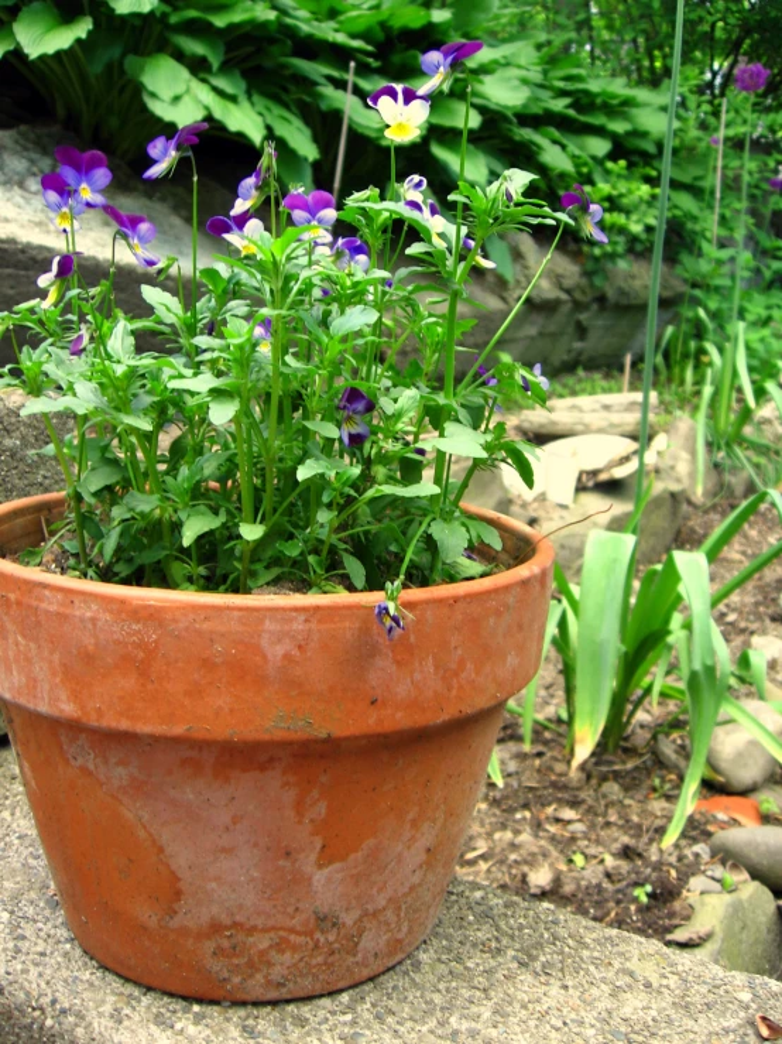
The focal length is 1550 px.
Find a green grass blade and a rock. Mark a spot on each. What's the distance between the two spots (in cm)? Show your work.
Green grass blade: at (698, 681), depth: about 143.8 cm
Rock: at (587, 416), depth: about 236.5 cm
Offset in the image plane: about 31.0 cm
Depth offset = 236.5 - 143.8 = 92.7 cm
Distance = sqrt(offset in the image plane^2 + depth offset^2) = sqrt(31.0^2 + 92.7^2) = 97.7 cm
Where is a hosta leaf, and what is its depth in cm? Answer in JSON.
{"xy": [158, 75], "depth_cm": 195.1}
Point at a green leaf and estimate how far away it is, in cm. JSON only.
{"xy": [600, 632], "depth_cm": 141.3}
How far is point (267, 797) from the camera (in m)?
1.06
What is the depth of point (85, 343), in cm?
114.3
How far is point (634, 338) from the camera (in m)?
3.00
